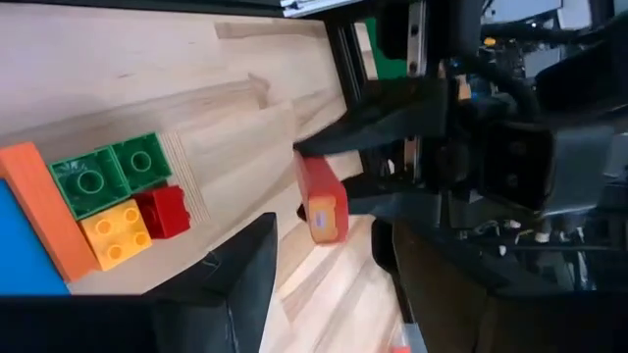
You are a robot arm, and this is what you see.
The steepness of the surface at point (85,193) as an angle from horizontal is 6°.
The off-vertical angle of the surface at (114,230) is 85°.
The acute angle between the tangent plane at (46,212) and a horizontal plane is 2°.
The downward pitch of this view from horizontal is 32°.
